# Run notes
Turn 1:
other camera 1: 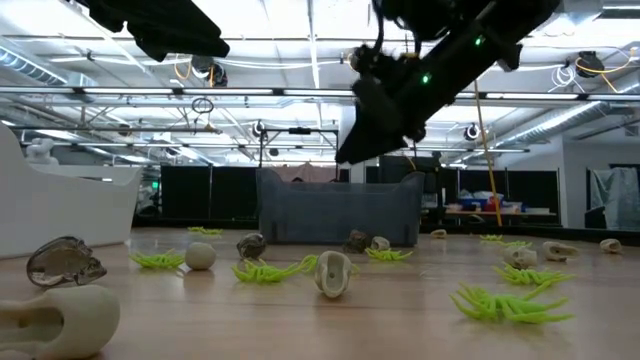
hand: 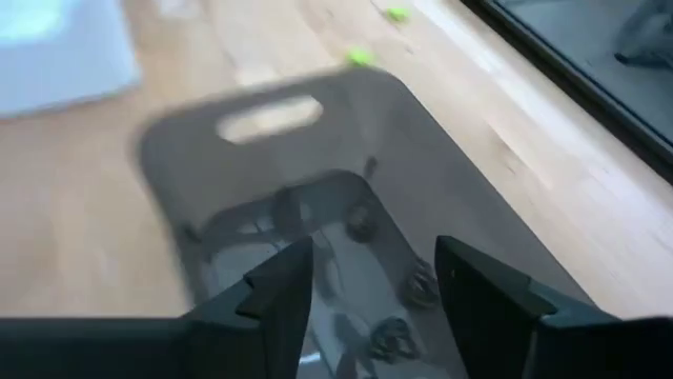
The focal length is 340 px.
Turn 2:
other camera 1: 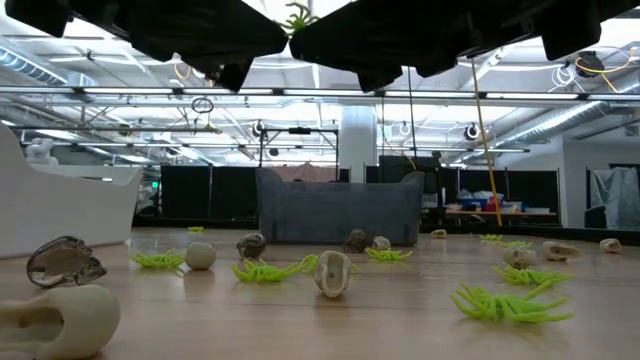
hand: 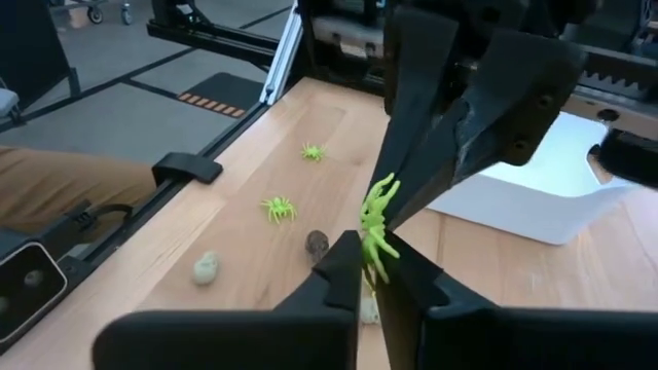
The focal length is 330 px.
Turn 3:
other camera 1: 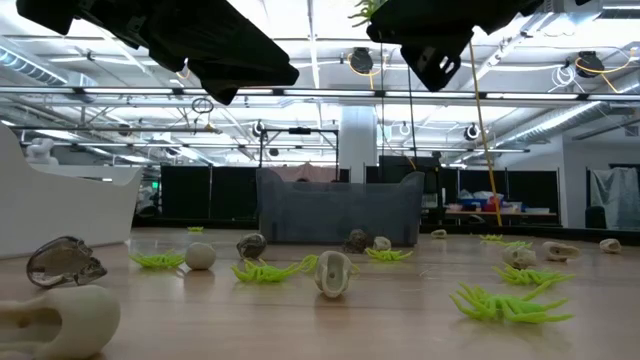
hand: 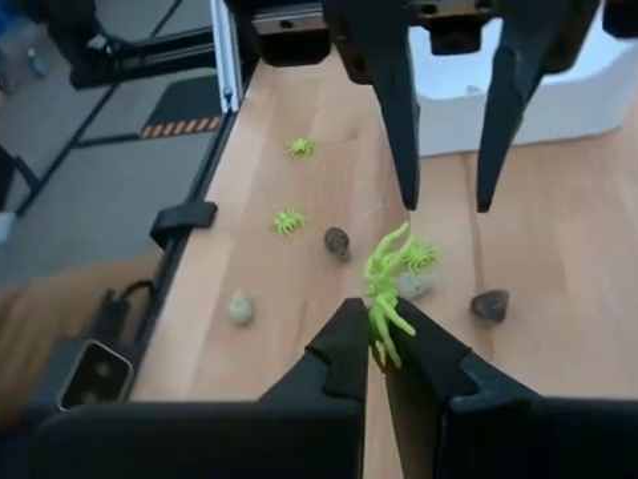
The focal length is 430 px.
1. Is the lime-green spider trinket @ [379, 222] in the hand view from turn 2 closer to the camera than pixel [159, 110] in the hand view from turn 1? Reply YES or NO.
YES
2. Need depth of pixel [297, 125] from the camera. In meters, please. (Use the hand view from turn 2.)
0.404
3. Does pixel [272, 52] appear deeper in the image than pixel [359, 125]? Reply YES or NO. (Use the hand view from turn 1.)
YES
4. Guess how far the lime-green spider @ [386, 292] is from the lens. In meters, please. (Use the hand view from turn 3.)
0.094
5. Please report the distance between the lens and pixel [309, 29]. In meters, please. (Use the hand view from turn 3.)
0.198
